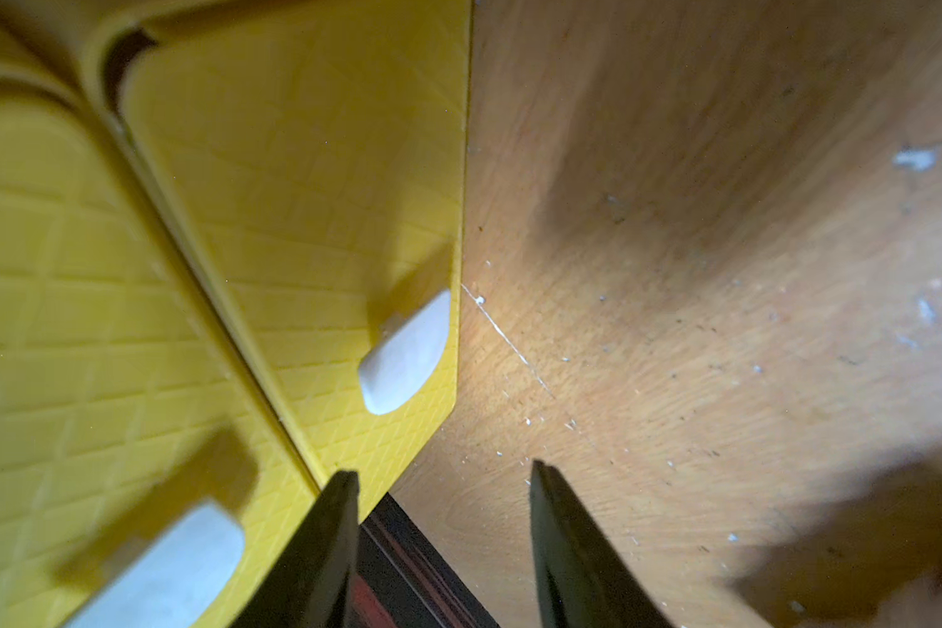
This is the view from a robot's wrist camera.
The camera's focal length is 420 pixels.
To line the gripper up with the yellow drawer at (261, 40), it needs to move 2.6cm to the left.
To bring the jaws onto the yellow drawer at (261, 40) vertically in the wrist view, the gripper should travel 8.6cm up.
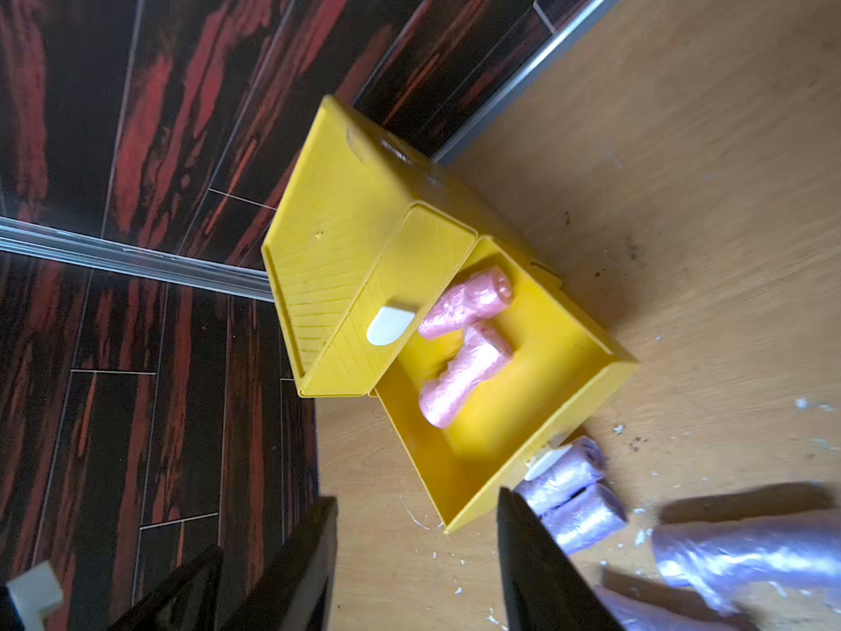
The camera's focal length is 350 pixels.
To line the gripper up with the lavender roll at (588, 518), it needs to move 15.0cm to the right.
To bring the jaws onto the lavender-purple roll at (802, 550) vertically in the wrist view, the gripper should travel 12.4cm down.
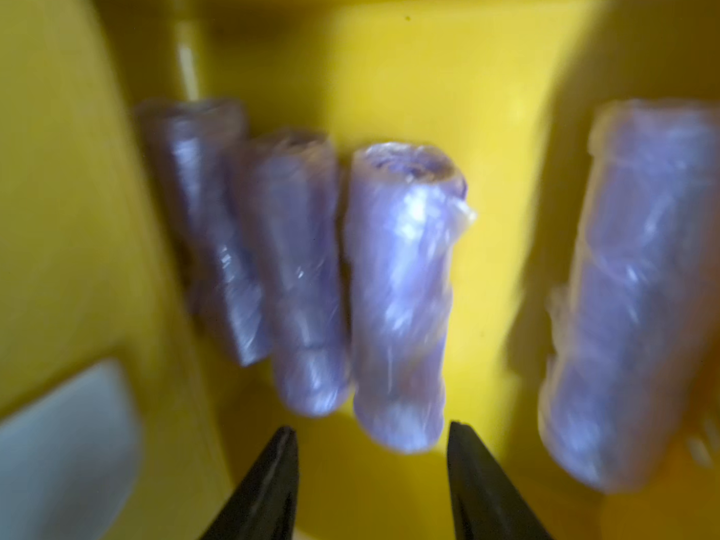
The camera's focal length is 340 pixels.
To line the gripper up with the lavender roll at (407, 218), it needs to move 1.0cm to the right.
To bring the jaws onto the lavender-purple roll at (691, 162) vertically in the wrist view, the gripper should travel 6.9cm up.
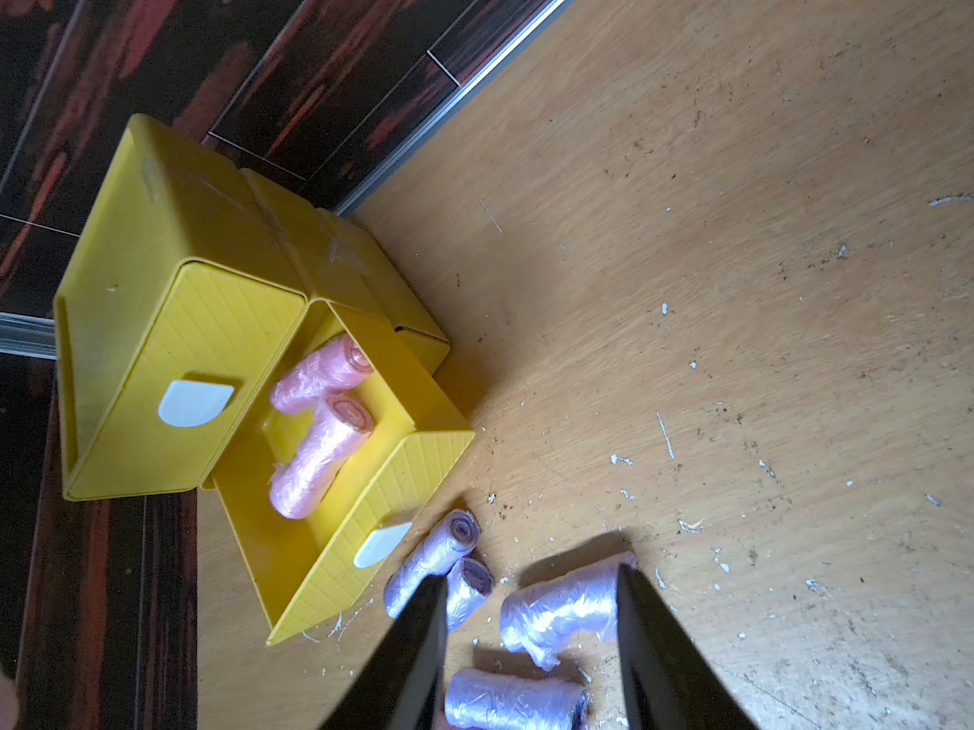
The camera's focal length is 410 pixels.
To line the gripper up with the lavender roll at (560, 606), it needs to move 2.5cm to the right.
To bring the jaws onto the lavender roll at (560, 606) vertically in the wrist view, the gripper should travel 17.7cm down.
